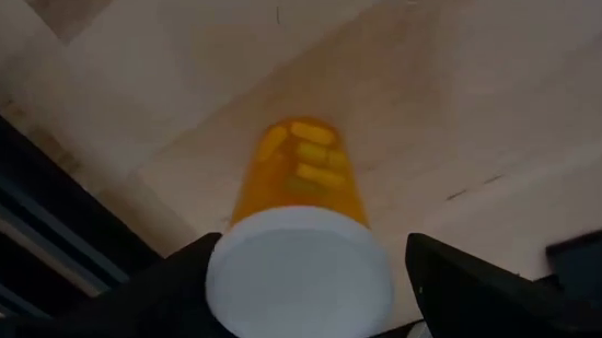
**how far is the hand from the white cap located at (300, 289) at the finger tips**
27 millimeters

